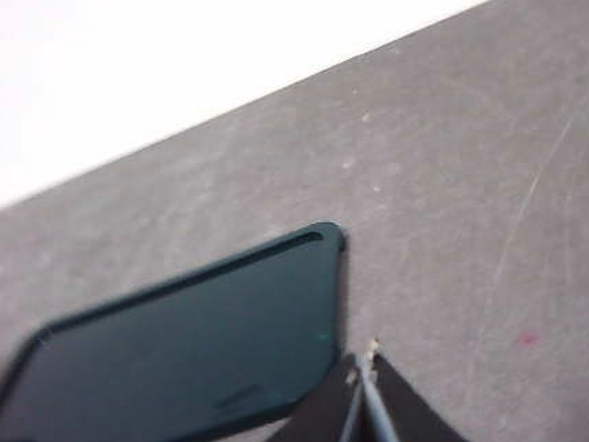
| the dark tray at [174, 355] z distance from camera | 38.8 centimetres. |
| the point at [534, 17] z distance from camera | 58.6 centimetres. |
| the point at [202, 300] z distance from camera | 42.8 centimetres. |
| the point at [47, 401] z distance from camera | 41.7 centimetres. |
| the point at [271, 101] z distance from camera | 75.1 centimetres. |
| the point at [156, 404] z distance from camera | 35.7 centimetres. |
